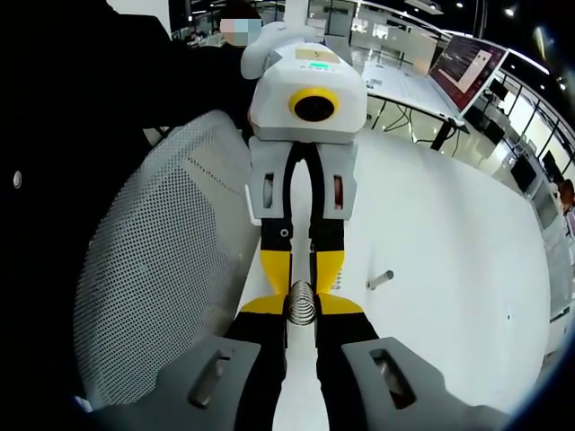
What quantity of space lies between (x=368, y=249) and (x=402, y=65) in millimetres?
736

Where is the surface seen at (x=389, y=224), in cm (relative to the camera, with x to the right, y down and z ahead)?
(16.2, 2.0, 29.9)

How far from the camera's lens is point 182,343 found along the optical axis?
160mm

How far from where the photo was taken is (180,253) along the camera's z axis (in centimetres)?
18.8

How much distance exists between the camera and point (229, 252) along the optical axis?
26.4 cm

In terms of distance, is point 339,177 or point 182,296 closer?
point 339,177

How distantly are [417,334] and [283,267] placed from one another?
0.245 metres

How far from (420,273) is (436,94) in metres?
0.469

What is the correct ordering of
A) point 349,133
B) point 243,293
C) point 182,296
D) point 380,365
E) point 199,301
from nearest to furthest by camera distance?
point 380,365
point 349,133
point 182,296
point 199,301
point 243,293

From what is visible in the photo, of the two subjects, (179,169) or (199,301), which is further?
(199,301)

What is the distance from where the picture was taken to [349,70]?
7.8 cm

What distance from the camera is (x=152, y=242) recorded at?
0.509 ft

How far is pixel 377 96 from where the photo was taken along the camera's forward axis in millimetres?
326

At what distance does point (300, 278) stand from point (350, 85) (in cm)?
23.0

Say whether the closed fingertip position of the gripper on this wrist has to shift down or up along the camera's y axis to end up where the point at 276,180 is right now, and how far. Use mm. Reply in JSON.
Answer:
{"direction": "up", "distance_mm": 84}

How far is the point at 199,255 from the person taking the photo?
21.6cm

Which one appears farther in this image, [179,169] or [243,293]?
[243,293]

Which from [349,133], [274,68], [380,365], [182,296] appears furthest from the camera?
[182,296]

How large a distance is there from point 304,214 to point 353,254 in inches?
3.97

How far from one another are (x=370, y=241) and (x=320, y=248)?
0.594 ft

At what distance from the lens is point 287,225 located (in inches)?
5.15

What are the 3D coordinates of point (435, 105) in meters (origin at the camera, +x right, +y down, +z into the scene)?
(0.320, -0.245, 0.295)

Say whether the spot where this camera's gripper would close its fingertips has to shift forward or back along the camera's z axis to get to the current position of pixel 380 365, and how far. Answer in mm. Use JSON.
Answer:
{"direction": "back", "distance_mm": 80}

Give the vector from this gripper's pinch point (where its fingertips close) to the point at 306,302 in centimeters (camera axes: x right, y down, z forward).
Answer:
(0.3, -0.6, -1.6)

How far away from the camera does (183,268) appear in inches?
7.50

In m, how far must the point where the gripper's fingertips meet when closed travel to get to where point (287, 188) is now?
0.082

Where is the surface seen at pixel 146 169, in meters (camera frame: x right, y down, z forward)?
(-0.151, -0.044, 0.147)
